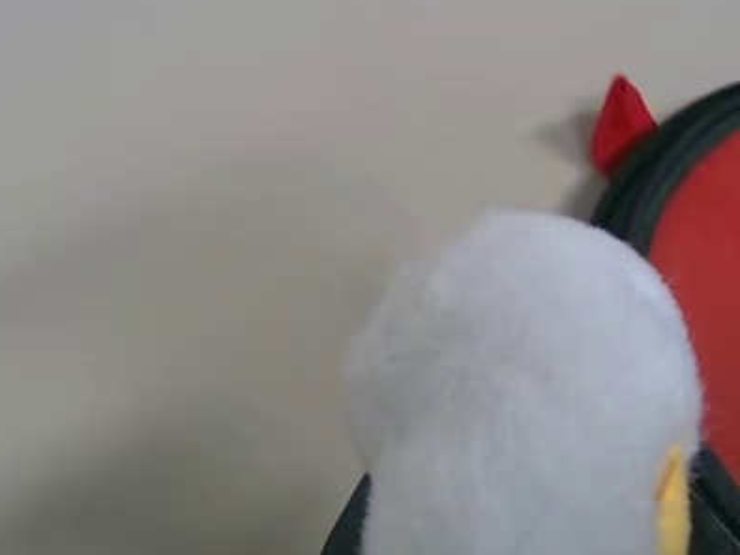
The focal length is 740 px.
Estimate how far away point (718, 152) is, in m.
0.188
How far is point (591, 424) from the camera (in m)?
0.064
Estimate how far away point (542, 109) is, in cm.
20.8
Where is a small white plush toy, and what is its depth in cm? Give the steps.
Position in the image: (525, 374)
Endpoints: (371, 493), (684, 483)
Size in pixels = sqrt((684 - 371)**2 + (493 - 483)**2) = 313 px
Actual size ~ 2.9 cm
Distance from the camera = focal length * actual size / size in pixels = 740 * 2.9 / 313 = 6.9 cm
